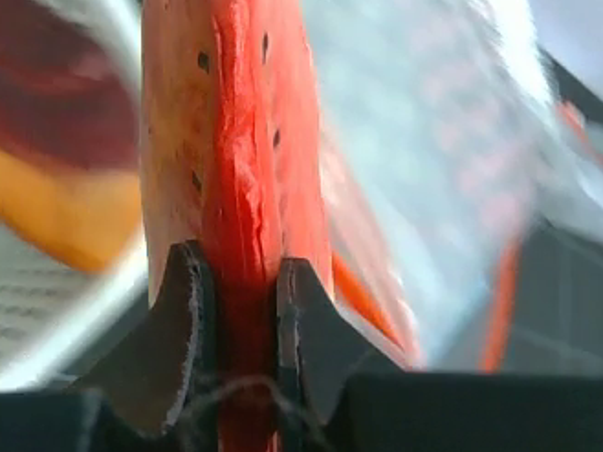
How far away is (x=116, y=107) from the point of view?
268 millimetres

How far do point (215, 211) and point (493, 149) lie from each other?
1.749 feet

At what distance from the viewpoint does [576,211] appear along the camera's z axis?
2.281 ft

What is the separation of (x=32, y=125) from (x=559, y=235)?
57.5 centimetres

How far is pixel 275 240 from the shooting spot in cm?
12.4

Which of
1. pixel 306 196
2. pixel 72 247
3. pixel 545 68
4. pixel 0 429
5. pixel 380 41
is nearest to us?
pixel 0 429

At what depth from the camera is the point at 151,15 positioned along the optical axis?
12.5 cm

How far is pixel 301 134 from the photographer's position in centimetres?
13.5

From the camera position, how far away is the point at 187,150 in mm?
124

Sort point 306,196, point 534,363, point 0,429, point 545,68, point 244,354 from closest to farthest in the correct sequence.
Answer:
point 0,429
point 244,354
point 306,196
point 534,363
point 545,68

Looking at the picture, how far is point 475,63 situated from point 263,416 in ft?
1.788

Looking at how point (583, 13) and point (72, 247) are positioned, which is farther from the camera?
point (583, 13)

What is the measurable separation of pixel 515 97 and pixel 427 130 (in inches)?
5.64

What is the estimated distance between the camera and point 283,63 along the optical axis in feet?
0.404

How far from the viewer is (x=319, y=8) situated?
1.639ft

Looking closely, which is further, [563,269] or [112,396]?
[563,269]

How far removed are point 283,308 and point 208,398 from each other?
22 millimetres

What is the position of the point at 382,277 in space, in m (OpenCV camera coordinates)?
(0.053, 0.033, 0.483)

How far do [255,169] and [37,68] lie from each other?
0.176m

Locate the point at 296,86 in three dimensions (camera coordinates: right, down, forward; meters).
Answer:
(-0.001, -0.026, 0.131)

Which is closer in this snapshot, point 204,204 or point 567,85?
point 204,204

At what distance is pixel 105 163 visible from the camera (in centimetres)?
25.7

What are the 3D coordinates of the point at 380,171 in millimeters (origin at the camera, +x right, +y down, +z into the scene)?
(56, -40, 520)
